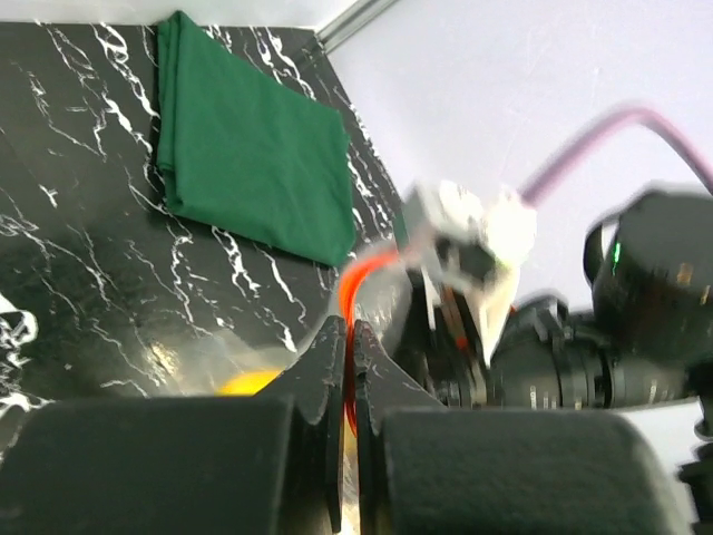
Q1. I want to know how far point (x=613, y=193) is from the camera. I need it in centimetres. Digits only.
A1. 66

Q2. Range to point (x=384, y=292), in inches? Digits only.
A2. 9

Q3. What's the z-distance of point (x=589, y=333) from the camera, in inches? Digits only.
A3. 8

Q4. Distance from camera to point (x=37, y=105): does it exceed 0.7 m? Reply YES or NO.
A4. NO

